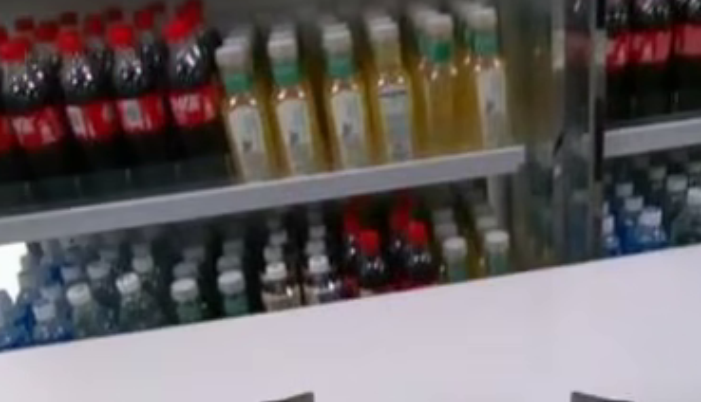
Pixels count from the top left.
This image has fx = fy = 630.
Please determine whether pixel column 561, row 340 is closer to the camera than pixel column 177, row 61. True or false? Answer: true
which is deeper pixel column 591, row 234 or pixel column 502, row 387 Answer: pixel column 591, row 234
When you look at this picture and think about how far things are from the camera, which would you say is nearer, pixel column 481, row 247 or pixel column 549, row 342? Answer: pixel column 549, row 342
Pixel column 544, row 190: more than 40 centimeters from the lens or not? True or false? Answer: true
